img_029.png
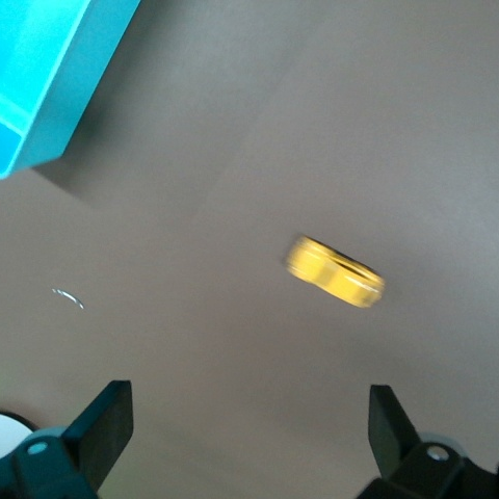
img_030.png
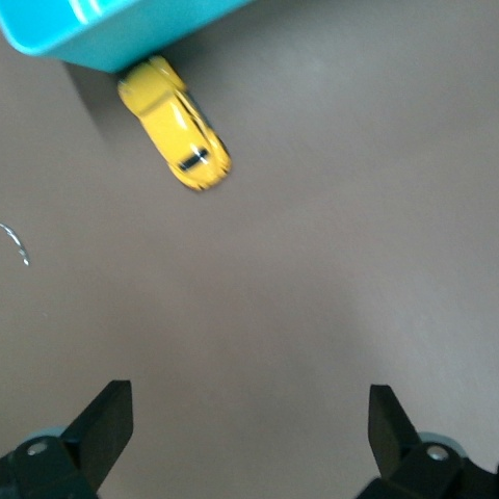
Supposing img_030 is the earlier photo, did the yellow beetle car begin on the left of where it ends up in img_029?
yes
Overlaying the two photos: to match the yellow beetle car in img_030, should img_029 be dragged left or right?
left
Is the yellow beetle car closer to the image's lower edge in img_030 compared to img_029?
no
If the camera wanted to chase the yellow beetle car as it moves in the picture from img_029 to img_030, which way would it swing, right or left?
left
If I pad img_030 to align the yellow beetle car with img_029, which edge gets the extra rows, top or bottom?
top
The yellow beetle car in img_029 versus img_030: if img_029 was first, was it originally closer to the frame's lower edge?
yes
